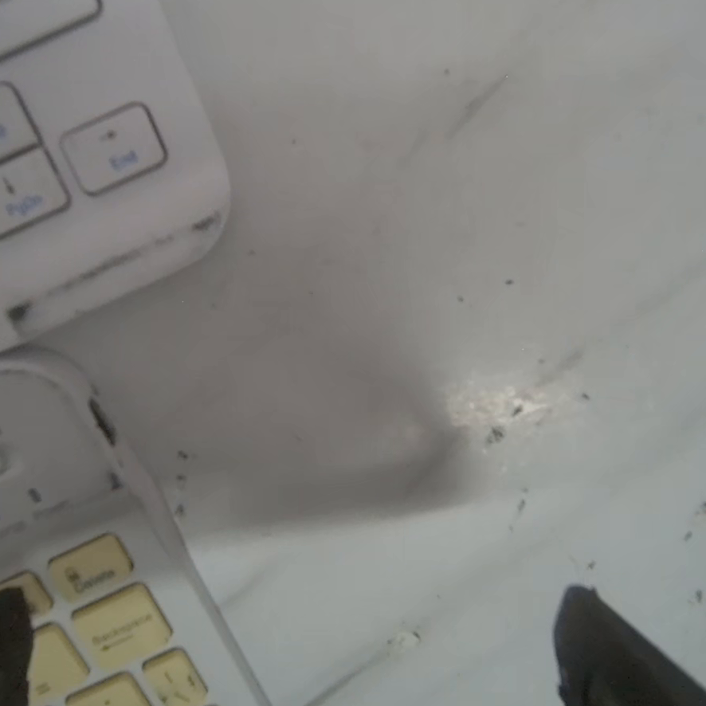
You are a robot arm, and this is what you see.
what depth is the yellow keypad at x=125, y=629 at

0.112 meters or so.

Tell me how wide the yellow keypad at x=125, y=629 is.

Approximately 0.017 meters.

